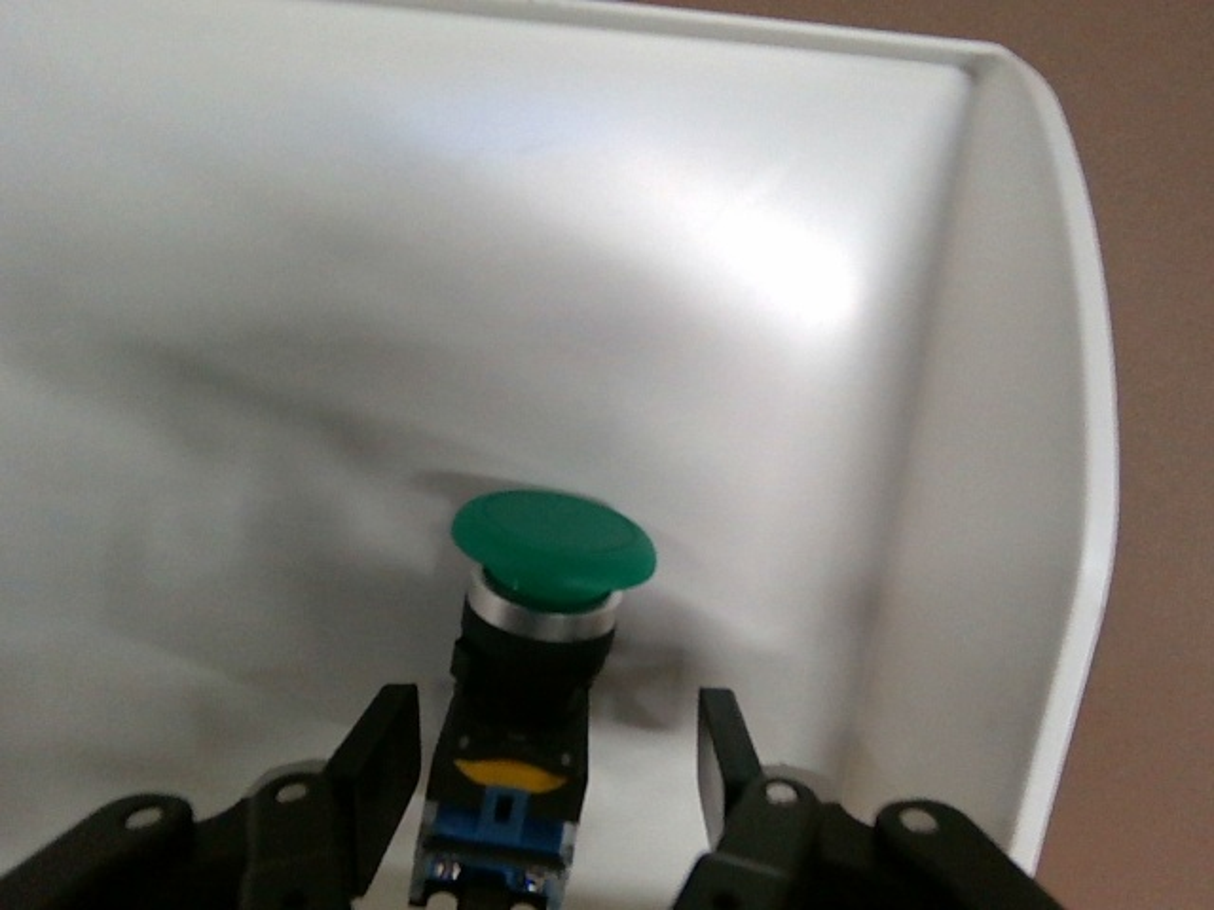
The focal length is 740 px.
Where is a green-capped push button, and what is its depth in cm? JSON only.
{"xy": [554, 550], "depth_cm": 13.7}
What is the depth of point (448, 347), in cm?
15.2
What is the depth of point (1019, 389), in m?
0.124
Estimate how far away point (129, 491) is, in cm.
15.8
